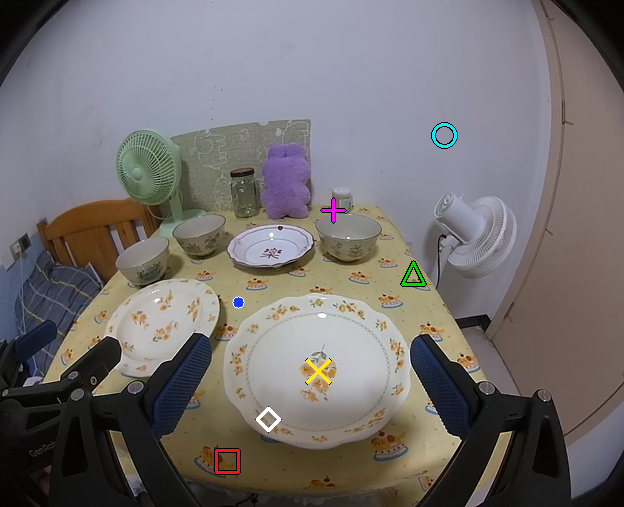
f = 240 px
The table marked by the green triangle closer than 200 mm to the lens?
no

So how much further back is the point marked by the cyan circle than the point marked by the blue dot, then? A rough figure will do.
245 mm

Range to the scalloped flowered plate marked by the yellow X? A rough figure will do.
269 mm

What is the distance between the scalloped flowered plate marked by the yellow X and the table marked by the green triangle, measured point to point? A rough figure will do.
282 mm

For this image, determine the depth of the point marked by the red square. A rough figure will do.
173 mm

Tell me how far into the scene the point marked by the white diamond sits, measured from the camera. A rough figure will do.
202 mm

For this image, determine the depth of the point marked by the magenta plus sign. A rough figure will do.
701 mm

